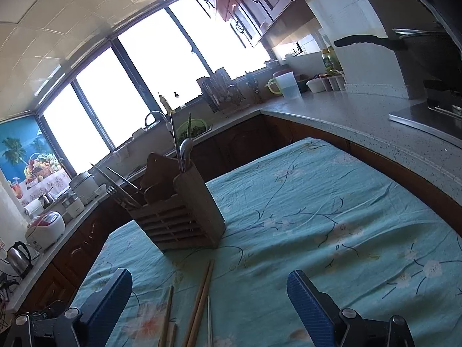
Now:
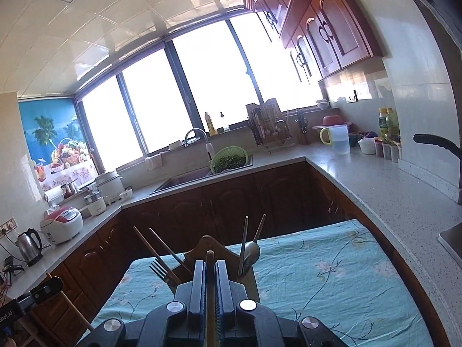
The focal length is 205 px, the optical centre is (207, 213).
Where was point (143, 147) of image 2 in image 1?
[109, 144]
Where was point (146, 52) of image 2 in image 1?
[95, 54]
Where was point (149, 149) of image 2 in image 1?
[115, 144]
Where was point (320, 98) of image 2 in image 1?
[267, 58]
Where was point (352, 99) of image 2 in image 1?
[297, 51]
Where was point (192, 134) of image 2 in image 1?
[152, 118]
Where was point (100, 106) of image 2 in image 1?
[62, 115]
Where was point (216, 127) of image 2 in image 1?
[173, 108]
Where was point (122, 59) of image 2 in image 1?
[73, 66]
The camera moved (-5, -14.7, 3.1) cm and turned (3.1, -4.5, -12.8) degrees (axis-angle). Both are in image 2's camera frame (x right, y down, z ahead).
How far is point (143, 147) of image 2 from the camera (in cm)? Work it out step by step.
Match in image 1: (109, 144)
Lens distortion: too large to triangulate
Estimated depth ≈ 207.9 cm
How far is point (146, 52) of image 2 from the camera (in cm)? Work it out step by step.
Match in image 1: (95, 54)
Lens distortion: too large to triangulate
Estimated depth ≈ 158.2 cm
